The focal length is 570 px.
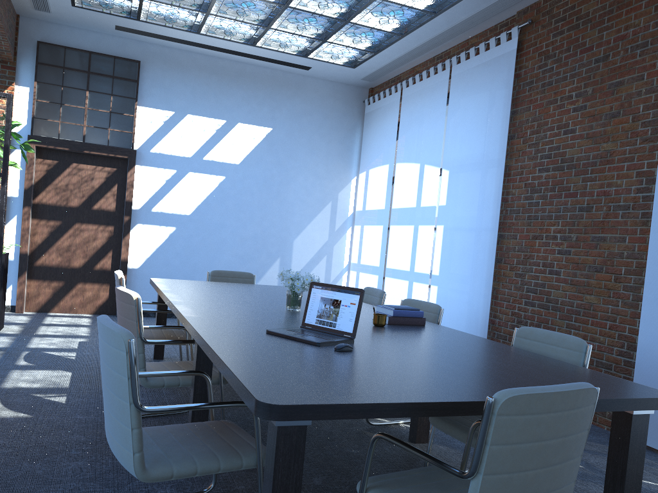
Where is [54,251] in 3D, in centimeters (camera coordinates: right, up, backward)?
(-388, 25, -804)

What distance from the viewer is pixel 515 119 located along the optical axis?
6021mm

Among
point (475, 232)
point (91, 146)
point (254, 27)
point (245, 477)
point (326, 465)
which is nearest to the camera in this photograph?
point (245, 477)

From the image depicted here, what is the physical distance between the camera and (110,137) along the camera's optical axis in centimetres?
811

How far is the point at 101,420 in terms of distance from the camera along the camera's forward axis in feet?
12.5

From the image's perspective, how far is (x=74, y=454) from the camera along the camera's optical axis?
126 inches

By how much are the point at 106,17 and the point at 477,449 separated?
300 inches

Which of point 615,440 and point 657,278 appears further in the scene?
point 657,278

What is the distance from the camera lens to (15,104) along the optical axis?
7.69 meters

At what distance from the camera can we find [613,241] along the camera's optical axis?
4.76 meters

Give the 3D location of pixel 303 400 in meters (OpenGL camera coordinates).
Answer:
(-0.08, -0.41, -1.77)

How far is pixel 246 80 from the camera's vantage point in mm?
8800

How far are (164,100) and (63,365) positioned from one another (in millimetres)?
4653

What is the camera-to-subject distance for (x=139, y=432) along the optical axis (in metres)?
2.10

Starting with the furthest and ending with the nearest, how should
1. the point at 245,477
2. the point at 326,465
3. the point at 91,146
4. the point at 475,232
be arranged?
the point at 91,146
the point at 475,232
the point at 326,465
the point at 245,477

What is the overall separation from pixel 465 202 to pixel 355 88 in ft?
12.5

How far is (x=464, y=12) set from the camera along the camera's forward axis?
6.27 metres

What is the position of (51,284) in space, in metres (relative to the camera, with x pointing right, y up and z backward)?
(-3.93, -0.22, -8.06)

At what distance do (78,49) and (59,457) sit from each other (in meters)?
6.53

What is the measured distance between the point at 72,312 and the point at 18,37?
150 inches

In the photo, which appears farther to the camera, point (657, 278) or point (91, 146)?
point (91, 146)

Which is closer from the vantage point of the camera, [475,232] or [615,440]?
[615,440]

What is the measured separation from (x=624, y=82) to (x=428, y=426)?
3.30 m
